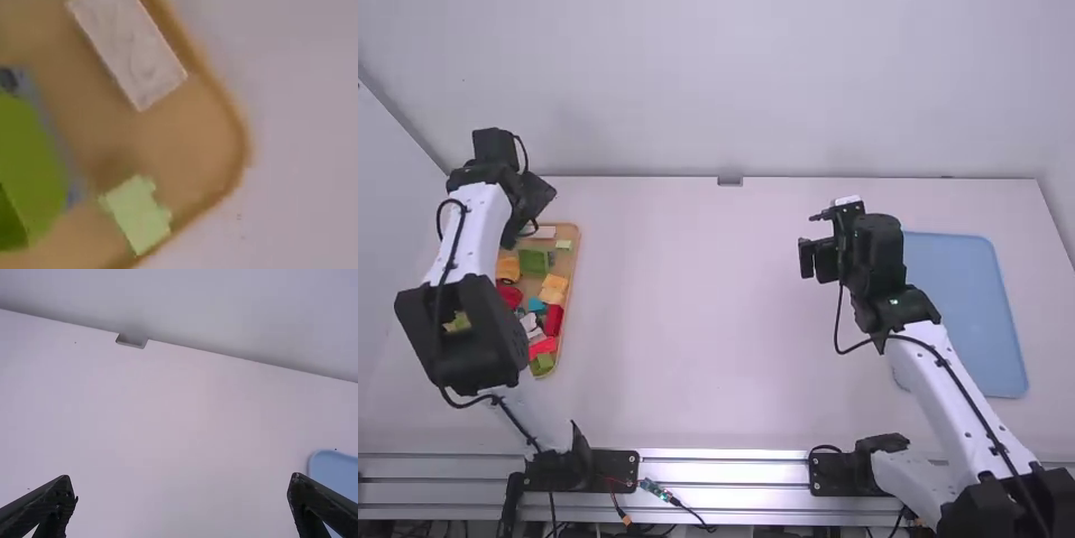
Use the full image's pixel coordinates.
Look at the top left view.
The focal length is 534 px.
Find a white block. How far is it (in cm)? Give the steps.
Location: (128, 40)
Edges: (100, 59), (155, 23)
Apparent size = √((155 - 100)² + (59 - 23)²) = 66 px
Actual size ≈ 3.4 cm
Depth = focal length · actual size / apparent size = 534 · 3.4 / 66 = 27.5 cm
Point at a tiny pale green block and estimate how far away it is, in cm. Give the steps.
Location: (139, 213)
Edges: (120, 184), (161, 243)
Apparent size = √((161 - 120)² + (243 - 184)²) = 72 px
Actual size ≈ 3.4 cm
Depth = focal length · actual size / apparent size = 534 · 3.4 / 72 = 25.2 cm
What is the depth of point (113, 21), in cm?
26.7
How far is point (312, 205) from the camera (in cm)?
29.9
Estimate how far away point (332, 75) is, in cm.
30.3
